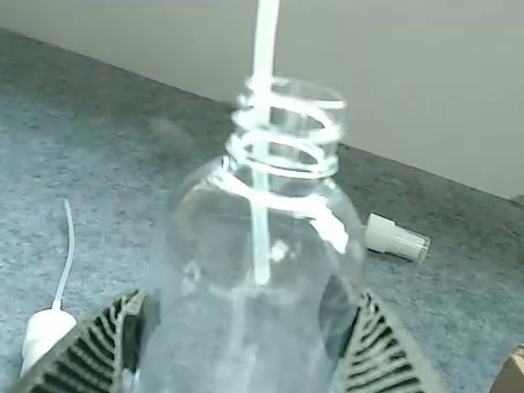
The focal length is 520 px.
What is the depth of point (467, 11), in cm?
38.9
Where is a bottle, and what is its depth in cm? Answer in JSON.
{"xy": [246, 334], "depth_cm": 9.6}
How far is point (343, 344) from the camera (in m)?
0.100
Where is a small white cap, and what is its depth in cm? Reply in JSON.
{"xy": [386, 237], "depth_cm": 34.0}
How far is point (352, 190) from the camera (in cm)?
41.3
